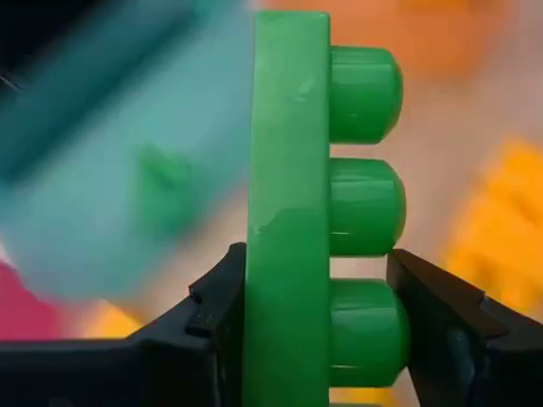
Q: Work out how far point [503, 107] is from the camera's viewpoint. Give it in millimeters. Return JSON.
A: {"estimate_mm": 280}
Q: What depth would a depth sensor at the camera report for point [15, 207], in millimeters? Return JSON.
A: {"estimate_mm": 346}
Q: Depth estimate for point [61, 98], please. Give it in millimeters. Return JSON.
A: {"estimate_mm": 340}
